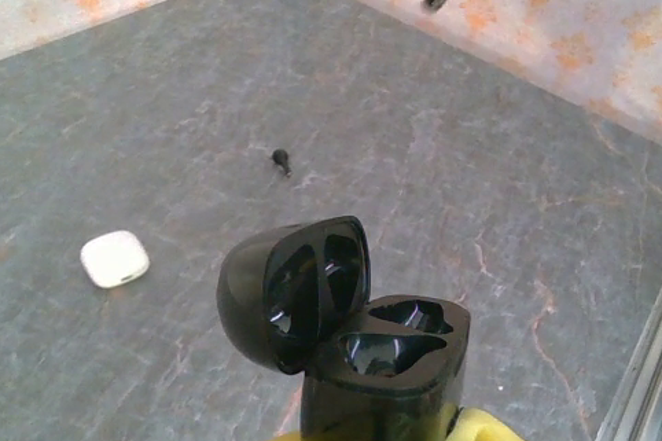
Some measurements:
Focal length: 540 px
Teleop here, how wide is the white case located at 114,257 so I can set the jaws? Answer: 45 mm.
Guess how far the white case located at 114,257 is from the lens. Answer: 419 mm.
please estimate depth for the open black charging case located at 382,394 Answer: 68 mm.
